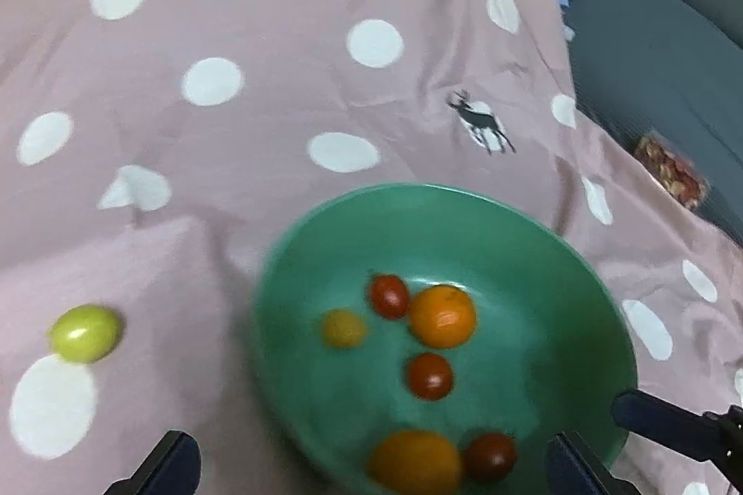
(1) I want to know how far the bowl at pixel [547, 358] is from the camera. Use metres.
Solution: ~0.279 m
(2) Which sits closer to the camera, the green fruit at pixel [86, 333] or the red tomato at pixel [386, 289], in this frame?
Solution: the green fruit
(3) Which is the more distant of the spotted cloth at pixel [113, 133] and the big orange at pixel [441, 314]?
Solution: the spotted cloth
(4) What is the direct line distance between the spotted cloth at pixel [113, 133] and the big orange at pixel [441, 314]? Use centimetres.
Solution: ~37.2 cm
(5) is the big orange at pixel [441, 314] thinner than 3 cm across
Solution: no
